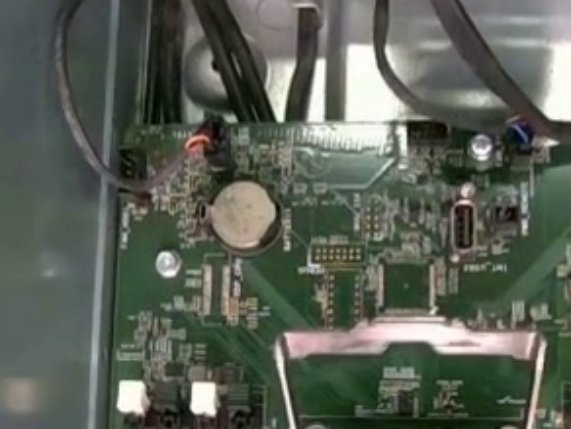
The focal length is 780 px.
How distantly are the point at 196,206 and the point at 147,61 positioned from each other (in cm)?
6.0

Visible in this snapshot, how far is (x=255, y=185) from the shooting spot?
23.6 cm

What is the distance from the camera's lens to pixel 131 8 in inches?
10.40

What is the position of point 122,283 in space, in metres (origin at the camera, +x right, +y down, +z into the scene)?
(-0.049, 0.021, 0.243)

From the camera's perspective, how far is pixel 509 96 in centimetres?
19.6

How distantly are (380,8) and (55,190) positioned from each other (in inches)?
4.45

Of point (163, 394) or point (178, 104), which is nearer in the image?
point (163, 394)

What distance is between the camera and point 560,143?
0.228 meters

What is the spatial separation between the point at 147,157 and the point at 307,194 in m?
0.052

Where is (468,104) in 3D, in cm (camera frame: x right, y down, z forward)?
(5.9, -3.5, 24.9)

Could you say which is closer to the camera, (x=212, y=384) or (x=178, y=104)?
(x=212, y=384)

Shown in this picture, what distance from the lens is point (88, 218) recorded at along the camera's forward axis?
0.767 feet

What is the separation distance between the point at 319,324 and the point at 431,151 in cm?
6.2

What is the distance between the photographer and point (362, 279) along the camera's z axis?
230 millimetres

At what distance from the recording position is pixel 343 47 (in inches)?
10.34

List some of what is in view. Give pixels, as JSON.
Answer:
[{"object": "cpu cover", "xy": [415, 339]}]

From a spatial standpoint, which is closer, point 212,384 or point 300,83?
point 212,384

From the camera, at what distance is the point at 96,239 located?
23.9 cm
